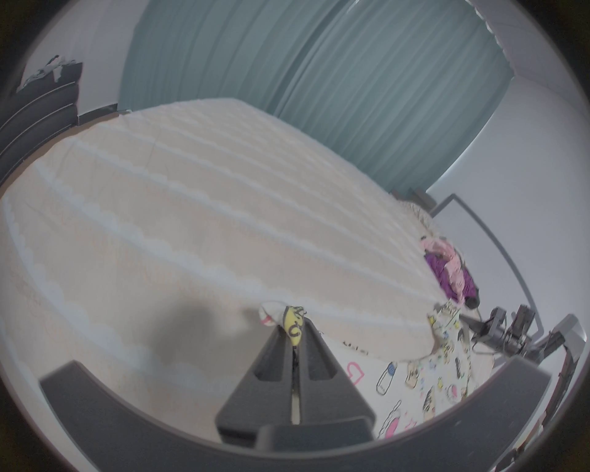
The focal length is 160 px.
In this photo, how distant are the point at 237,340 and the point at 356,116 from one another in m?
1.505

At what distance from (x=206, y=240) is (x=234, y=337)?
88 mm

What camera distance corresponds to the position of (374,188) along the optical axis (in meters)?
0.844

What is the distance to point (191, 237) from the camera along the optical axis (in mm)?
130

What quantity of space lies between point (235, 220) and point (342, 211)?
0.245 metres

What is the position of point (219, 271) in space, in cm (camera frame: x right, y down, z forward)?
(-6.3, 3.0, 12.6)

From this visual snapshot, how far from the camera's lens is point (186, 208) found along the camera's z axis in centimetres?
14.5

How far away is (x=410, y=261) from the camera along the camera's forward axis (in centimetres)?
39.5

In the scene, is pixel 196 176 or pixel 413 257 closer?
pixel 196 176

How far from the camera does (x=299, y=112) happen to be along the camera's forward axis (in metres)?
1.034

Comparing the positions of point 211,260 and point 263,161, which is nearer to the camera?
point 211,260

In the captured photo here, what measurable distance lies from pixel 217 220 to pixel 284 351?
0.140m

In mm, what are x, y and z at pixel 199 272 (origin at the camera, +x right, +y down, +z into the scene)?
(-76, 29, 115)

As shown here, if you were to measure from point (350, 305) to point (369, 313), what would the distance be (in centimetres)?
3.6

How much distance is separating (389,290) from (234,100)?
1119 mm

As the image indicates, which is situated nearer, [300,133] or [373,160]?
[300,133]

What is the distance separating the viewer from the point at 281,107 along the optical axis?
1004 millimetres

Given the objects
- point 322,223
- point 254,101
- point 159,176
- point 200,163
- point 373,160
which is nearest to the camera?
point 159,176

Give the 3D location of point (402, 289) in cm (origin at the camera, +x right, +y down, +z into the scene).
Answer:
(21.5, 10.6, 26.9)

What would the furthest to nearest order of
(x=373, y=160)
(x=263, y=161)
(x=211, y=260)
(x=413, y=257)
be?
(x=373, y=160) → (x=413, y=257) → (x=263, y=161) → (x=211, y=260)

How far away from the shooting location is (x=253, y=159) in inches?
11.47

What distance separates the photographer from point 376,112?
1.002 m

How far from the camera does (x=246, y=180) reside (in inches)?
9.11
